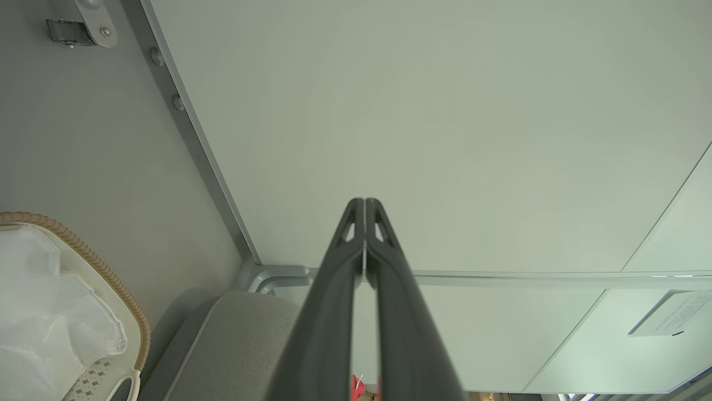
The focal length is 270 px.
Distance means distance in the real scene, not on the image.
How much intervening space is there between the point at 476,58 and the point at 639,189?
1.577 ft

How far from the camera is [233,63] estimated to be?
52.5cm

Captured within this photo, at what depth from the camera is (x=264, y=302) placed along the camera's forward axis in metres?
0.657

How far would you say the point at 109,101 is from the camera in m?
0.477

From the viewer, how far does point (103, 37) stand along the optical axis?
0.397 meters

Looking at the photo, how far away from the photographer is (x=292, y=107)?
56.7 cm

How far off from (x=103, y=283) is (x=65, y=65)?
350 mm

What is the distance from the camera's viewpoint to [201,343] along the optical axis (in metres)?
0.556

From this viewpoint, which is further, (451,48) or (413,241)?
(413,241)

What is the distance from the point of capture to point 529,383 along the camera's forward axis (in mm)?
1143

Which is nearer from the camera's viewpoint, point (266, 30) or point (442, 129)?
point (266, 30)

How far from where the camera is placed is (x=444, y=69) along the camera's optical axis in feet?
1.616

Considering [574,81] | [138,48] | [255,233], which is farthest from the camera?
[255,233]

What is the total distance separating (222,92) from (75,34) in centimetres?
23.3

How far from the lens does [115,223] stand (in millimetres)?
484

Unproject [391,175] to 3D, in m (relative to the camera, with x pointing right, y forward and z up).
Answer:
(0.081, 0.641, 0.036)

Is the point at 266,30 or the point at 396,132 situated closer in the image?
the point at 266,30

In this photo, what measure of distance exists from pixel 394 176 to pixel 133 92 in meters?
0.571

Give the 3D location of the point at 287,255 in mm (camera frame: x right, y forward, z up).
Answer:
(-215, 847, -201)

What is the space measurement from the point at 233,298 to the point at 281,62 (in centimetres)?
55.8

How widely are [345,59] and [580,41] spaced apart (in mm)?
398

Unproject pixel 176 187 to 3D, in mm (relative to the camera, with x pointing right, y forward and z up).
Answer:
(-427, 635, 8)

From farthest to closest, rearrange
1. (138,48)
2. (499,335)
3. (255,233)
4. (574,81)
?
(499,335) > (255,233) > (138,48) > (574,81)
